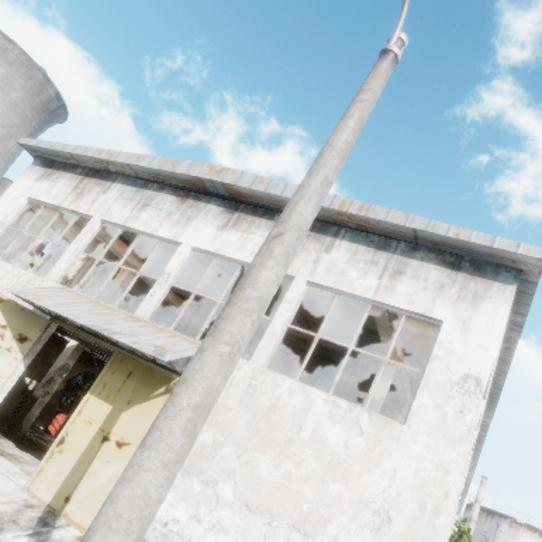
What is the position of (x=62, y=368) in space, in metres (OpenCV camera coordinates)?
(-8.31, 4.00, 19.13)

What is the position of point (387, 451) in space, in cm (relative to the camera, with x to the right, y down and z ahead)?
(249, 381, 910)

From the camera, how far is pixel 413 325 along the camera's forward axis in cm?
1605

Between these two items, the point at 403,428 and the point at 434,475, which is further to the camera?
the point at 403,428

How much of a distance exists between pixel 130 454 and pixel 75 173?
11450 millimetres

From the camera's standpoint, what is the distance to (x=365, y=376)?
24598 mm

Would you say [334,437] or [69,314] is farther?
[69,314]

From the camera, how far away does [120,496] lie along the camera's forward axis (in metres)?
3.69

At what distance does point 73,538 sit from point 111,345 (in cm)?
477

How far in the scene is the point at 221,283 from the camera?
22550 millimetres

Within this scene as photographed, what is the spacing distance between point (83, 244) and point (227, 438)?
8990mm

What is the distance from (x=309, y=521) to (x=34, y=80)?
9463 cm

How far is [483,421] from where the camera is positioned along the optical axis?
2138cm

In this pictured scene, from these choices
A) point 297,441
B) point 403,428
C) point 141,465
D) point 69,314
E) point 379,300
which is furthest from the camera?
point 69,314

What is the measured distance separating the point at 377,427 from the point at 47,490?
8.12 m

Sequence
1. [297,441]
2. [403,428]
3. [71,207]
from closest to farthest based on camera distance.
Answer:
[403,428] < [297,441] < [71,207]

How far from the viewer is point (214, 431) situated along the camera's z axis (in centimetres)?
1065

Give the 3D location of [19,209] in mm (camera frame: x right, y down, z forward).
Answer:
(-9344, -2266, 18236)

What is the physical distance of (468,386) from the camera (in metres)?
9.23

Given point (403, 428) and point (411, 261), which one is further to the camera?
point (411, 261)

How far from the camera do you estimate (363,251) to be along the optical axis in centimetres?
1198

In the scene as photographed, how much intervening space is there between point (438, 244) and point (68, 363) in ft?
50.9

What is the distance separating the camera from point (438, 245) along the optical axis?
1118 centimetres
